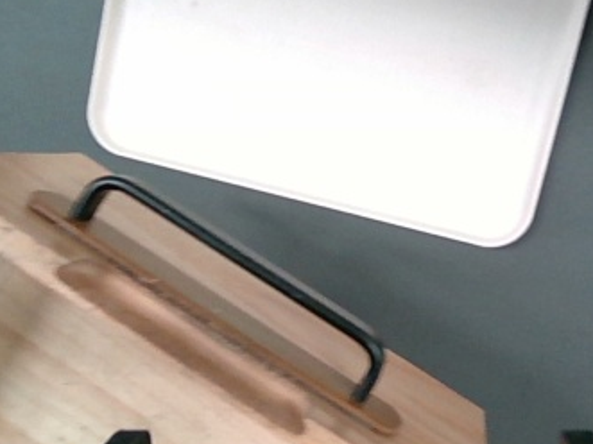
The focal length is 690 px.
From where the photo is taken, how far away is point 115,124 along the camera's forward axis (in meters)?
0.617

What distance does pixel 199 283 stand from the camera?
358 millimetres

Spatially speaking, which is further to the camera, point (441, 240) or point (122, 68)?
point (122, 68)

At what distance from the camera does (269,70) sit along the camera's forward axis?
0.579 meters

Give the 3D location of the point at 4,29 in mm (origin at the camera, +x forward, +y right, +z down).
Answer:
(629, -249, -167)

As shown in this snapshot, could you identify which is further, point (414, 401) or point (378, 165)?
point (378, 165)

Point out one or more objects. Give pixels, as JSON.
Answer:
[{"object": "black wire handle", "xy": [251, 267]}]

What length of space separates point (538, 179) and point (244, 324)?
1.012 feet

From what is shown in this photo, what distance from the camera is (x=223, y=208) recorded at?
606 millimetres

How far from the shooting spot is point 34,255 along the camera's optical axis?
1.022 feet

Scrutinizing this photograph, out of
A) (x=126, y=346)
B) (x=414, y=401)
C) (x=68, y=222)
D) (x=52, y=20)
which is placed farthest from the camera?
(x=52, y=20)

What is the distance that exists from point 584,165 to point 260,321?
319mm

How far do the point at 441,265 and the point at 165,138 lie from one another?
25.8cm

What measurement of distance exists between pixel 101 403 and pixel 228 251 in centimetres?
15.3

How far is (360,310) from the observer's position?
0.591 metres

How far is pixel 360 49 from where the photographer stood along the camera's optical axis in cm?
55.8

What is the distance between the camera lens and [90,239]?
333mm

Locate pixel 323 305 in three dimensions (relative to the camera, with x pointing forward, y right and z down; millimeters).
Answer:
(325, 13, 39)
